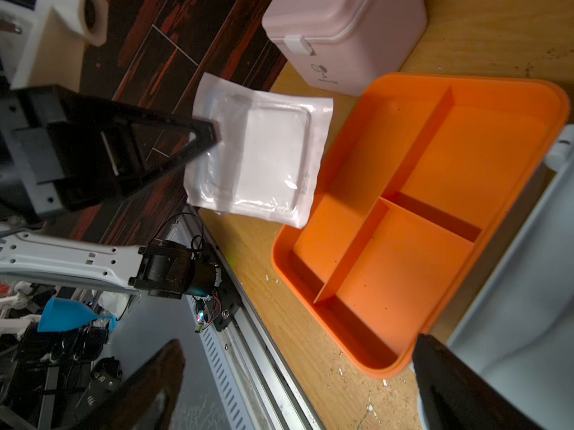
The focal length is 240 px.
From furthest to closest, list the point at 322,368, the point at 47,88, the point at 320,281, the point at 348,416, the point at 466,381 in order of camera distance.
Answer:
the point at 322,368, the point at 348,416, the point at 320,281, the point at 47,88, the point at 466,381

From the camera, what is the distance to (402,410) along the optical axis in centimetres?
24.5

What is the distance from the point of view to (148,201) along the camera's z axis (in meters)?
0.688

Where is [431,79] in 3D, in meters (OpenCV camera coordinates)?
(0.125, -0.110, 0.203)

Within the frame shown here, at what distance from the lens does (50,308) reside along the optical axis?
2.265ft

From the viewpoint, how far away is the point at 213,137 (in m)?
0.186

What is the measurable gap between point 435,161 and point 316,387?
0.288m

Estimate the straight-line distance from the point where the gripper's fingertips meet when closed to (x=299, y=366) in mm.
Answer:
283

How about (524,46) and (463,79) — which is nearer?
(463,79)

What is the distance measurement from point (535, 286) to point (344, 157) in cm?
18.0

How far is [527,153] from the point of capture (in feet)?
0.528

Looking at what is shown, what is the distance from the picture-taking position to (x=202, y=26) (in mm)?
586

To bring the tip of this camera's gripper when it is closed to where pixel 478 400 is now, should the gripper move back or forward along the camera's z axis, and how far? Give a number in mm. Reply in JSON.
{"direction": "back", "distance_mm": 32}

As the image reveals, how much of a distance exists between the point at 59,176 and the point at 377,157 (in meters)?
0.244

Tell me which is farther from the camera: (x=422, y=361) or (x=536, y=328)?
(x=536, y=328)

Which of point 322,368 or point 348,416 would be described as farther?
point 322,368

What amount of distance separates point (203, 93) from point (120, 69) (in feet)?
1.696

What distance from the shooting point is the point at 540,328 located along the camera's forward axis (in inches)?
5.29

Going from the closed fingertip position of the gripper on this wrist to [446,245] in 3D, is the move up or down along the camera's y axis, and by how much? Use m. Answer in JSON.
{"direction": "up", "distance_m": 0.029}

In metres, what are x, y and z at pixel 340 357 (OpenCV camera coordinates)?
(0.069, 0.167, 0.303)

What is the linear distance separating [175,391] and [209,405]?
0.406m

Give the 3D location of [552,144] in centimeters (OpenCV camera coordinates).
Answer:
(15.8, -3.9, 13.7)

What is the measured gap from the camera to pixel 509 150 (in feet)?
0.553

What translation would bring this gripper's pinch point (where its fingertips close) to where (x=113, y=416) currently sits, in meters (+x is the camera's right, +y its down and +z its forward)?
(-0.052, 0.002, -0.027)

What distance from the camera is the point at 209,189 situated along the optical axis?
19.9 cm

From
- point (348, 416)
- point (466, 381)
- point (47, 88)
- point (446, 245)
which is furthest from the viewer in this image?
point (348, 416)
